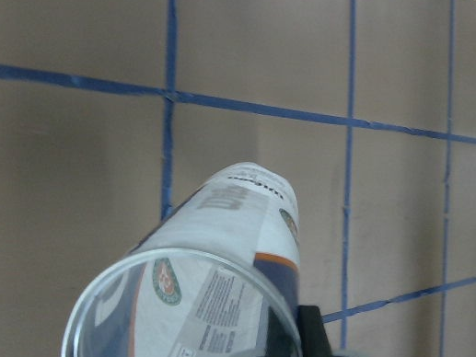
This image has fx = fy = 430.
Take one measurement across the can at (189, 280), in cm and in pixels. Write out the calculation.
Real size ≈ 7.5 cm
Endpoints: (92, 282), (296, 279)
Apparent size = √((296 − 92)² + (282 − 279)²) = 204 px
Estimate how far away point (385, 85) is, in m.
0.571
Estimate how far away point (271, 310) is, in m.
0.155
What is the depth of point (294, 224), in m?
0.223
